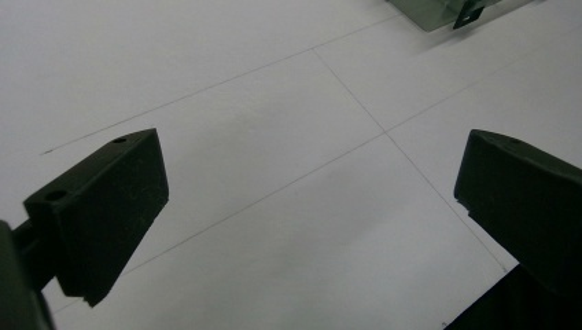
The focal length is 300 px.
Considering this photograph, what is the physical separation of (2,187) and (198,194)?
0.359 ft

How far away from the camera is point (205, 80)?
8.53 inches

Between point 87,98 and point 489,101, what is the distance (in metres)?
0.292

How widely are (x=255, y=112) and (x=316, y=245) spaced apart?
3.88 inches

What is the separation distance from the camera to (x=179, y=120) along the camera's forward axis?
19.9cm

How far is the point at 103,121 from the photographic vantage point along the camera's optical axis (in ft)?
0.634

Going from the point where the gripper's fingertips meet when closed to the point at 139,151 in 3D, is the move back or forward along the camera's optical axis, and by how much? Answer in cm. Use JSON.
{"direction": "back", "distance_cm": 3.1}

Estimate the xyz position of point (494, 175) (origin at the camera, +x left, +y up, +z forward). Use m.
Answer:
(-0.054, -0.003, 0.078)

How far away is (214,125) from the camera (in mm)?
199

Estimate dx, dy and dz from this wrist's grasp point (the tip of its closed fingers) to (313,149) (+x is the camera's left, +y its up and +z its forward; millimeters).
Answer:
(-10, 6, 89)

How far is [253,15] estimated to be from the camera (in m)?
0.254

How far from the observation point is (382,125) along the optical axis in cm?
20.9

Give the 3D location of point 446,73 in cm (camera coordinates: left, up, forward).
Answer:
(-12.5, 7.4, 23.8)

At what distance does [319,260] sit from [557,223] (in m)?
0.115

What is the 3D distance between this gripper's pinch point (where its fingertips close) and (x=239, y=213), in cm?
8.0

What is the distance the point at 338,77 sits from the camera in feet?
0.746

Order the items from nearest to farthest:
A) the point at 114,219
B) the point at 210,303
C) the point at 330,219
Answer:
the point at 114,219 → the point at 210,303 → the point at 330,219

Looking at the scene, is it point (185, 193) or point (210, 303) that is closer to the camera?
point (210, 303)

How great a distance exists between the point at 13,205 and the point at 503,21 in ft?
1.309

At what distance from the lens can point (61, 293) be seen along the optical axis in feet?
0.473

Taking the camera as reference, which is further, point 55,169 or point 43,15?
point 43,15

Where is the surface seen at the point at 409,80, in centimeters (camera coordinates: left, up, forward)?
(-9.2, 6.6, 23.1)

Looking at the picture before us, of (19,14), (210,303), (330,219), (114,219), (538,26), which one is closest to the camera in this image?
(114,219)

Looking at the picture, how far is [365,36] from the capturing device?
252 millimetres

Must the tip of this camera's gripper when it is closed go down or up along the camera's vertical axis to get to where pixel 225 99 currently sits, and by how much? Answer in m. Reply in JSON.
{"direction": "up", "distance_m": 0.041}

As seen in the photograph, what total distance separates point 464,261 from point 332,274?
77 millimetres
